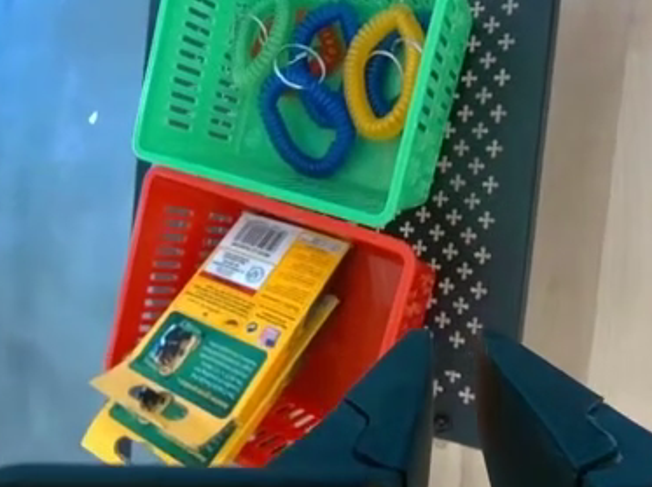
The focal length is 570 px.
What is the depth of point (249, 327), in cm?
25.7
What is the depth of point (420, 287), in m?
0.23
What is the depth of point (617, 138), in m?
0.37
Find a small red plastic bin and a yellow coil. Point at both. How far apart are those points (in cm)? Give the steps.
Small red plastic bin: at (189, 208), depth ~ 29.4 cm
Yellow coil: at (395, 18), depth ~ 25.6 cm
Difference in the image plane ~ 13.6 cm
Depth difference = 29.4 - 25.6 = 3.8 cm
Distance = sqrt(difference in the image plane**2 + depth difference**2) = sqrt(13.6**2 + 3.8**2) = 14.1 cm
